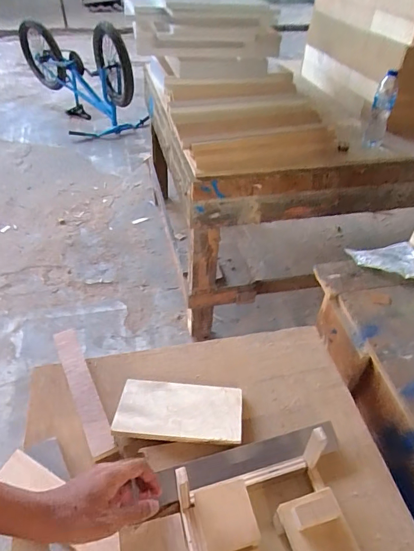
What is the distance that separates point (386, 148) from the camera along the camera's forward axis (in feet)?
4.541

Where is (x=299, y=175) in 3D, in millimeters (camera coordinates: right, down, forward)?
(281, -305, 1238)

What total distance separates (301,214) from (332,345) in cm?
63.1

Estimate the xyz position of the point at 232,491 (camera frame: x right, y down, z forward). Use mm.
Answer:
(33, 277, 520)

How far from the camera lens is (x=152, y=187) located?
7.697 feet

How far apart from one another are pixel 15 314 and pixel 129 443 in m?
1.434

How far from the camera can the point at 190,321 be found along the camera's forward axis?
5.525ft

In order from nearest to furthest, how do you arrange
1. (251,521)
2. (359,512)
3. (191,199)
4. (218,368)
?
1. (251,521)
2. (359,512)
3. (218,368)
4. (191,199)

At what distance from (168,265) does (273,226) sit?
618 millimetres

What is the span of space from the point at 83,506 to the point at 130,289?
1.537 meters

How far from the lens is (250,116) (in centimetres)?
127.0

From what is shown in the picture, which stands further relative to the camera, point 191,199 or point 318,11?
point 318,11

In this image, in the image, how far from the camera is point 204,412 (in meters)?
0.633

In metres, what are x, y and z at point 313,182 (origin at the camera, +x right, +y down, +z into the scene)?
(0.330, -0.290, 1.264)

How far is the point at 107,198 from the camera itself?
7.956 feet

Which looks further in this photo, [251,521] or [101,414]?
[101,414]

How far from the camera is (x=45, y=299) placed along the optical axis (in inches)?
74.71

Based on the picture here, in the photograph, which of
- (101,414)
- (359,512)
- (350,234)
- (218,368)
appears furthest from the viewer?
(350,234)

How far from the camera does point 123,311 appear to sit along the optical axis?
1818mm

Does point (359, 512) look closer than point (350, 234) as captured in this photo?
Yes

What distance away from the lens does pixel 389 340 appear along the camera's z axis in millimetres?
746

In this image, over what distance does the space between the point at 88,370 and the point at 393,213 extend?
6.682ft

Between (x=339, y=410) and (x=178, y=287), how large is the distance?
1.317m
